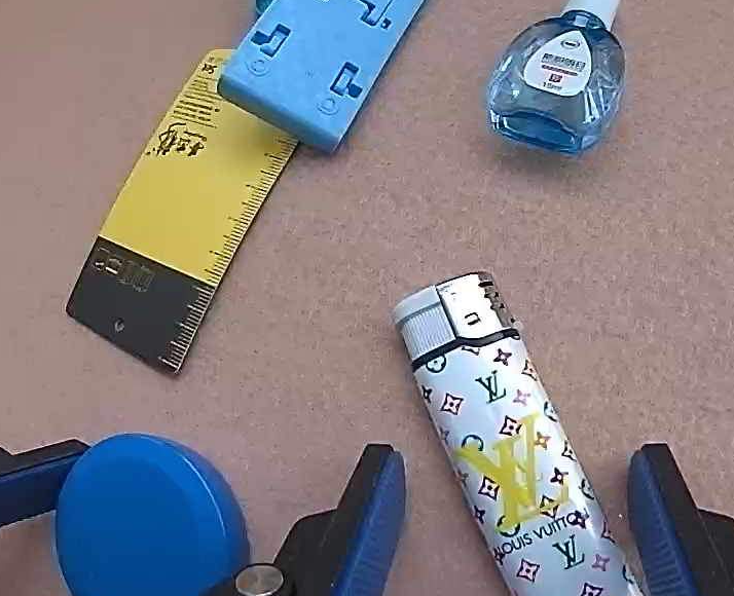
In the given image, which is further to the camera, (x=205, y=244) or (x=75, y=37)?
(x=75, y=37)

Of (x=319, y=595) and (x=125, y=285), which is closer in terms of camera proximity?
(x=319, y=595)

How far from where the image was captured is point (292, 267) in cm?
15.5

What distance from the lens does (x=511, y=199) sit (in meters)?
0.144

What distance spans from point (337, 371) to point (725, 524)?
0.088 meters

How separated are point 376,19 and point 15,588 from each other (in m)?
0.191

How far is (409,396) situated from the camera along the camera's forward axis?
136 millimetres

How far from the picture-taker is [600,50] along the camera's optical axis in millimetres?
136

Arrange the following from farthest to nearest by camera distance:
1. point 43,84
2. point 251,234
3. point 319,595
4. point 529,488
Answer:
1. point 43,84
2. point 251,234
3. point 529,488
4. point 319,595

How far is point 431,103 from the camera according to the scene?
16.1 cm

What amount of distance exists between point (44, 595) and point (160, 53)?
0.172m

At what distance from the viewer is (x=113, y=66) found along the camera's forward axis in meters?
0.207

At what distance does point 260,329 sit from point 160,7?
0.141 metres

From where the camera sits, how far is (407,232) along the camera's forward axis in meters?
0.149

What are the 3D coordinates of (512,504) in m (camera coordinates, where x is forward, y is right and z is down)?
(0.111, 0.026, 0.039)

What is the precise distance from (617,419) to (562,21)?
0.324 ft

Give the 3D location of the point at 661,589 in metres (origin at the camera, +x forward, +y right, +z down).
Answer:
(0.082, 0.043, 0.045)

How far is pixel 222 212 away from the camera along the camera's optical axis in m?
0.165

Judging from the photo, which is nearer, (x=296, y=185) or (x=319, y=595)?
(x=319, y=595)

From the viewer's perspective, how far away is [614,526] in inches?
4.47

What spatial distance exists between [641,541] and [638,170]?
0.086 meters

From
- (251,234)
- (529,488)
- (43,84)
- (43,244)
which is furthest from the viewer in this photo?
(43,84)

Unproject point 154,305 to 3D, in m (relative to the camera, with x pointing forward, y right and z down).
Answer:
(0.161, -0.056, 0.002)
